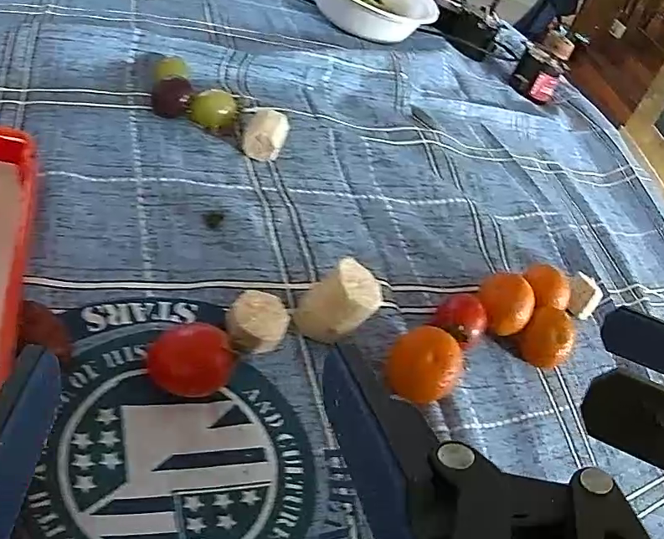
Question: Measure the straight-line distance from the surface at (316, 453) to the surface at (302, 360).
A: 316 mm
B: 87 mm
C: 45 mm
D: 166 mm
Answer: C

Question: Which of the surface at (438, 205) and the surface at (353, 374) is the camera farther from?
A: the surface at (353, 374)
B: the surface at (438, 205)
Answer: B

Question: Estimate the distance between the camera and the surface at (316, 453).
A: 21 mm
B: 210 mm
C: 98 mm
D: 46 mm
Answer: B

